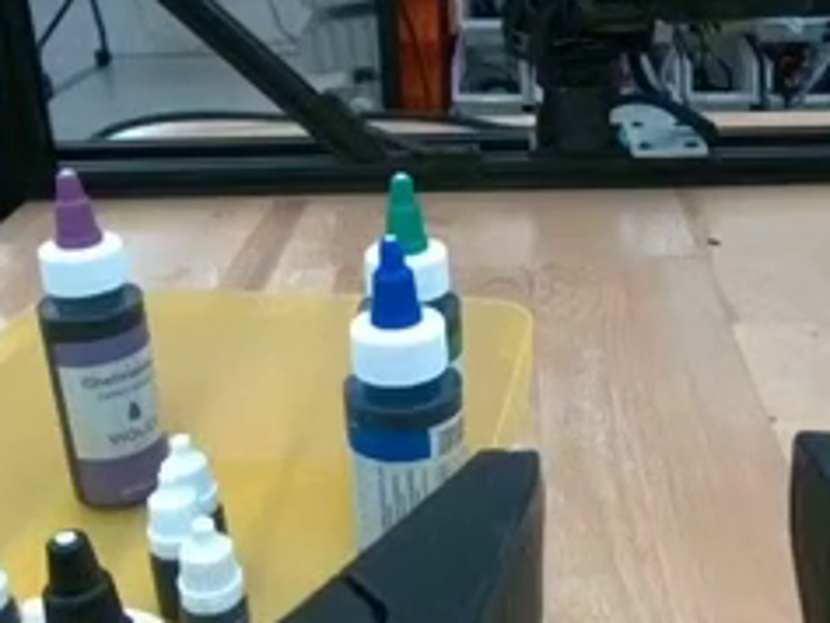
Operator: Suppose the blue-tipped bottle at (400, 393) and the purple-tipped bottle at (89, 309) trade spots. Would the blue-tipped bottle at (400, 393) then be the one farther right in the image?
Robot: no
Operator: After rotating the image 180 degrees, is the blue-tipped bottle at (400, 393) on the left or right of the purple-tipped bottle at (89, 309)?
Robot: left
